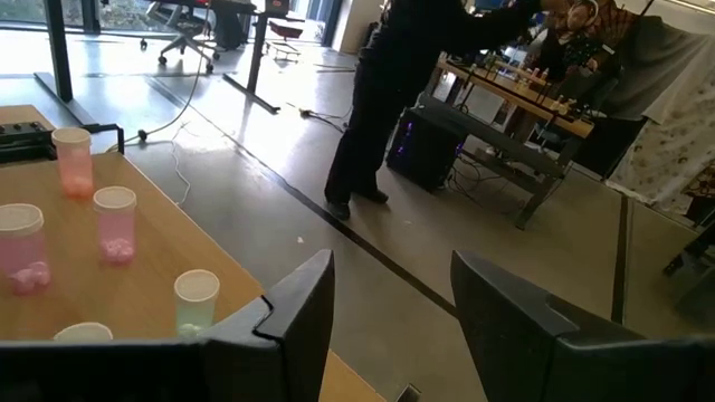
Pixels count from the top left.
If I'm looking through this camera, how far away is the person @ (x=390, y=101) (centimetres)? The camera is 167.3 centimetres from the person @ (x=390, y=101).
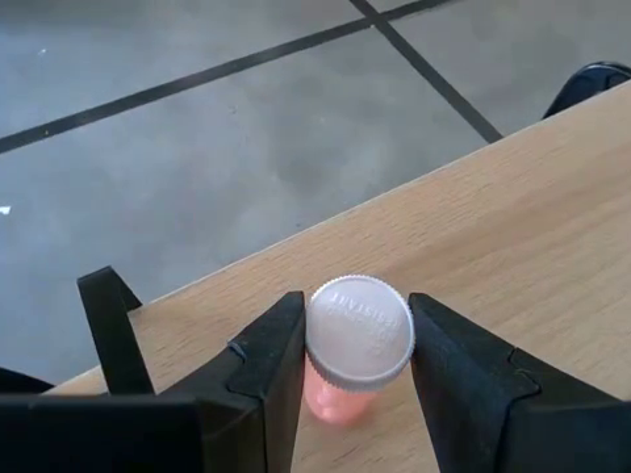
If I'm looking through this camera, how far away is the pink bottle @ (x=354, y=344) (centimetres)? The camera is 9.4 centimetres from the pink bottle @ (x=354, y=344).
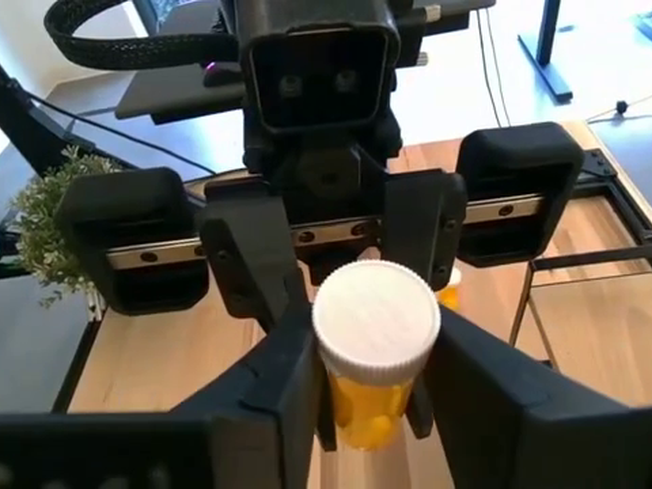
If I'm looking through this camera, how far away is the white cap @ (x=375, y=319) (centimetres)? The camera is 8.7 centimetres from the white cap @ (x=375, y=319).
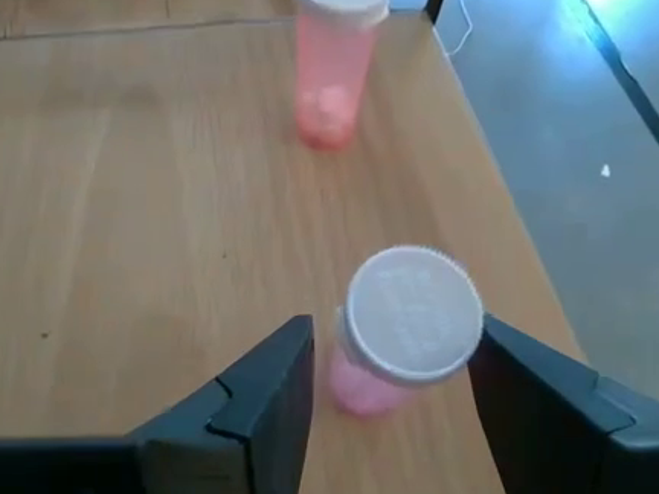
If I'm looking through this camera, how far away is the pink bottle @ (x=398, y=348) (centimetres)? The camera is 8.8 centimetres from the pink bottle @ (x=398, y=348).
